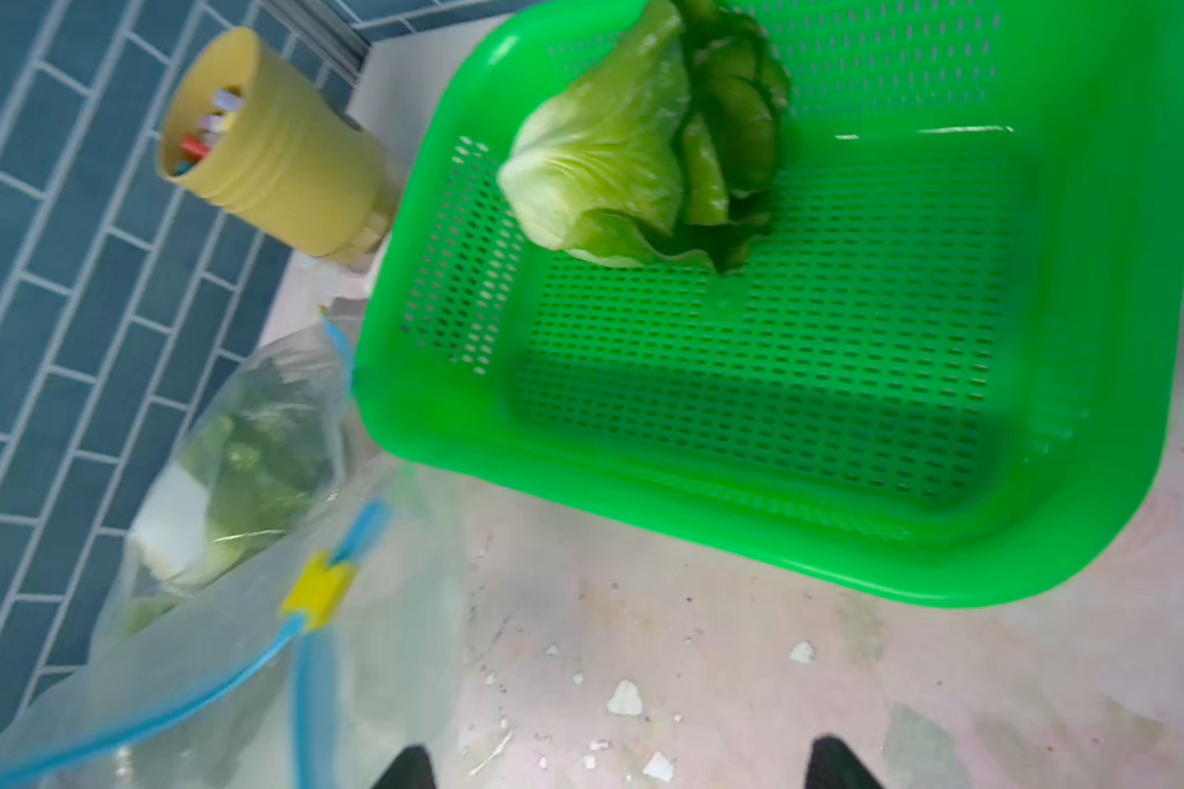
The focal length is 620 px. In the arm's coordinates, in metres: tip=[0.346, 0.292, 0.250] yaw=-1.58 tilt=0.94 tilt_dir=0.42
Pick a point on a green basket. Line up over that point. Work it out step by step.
Green basket: pixel (881, 412)
Going straight down, the gripper lands at: (857, 702)
Offset right in the image ≈ 0.029 m
Offset up in the image ≈ 0.124 m
Image right, in the arm's axes = (cos(yaw), sin(yaw)) = (cos(-1.58), sin(-1.58)) = (-0.009, -1.000)
Image up, in the arm's axes = (-sin(yaw), cos(yaw)) = (1.000, -0.009)
Move = offset right × image right + offset up × image up = 0.029 × (-0.009, -1.000) + 0.124 × (1.000, -0.009) = (0.124, -0.030) m
Goal = tip + move = (0.346, 0.292) + (0.124, -0.030) = (0.470, 0.262) m
Length of the move = √(0.124² + (-0.030)²) = 0.128 m
Lined up to begin with (within 0.02 m)? 0.128 ≥ 0.02, so no
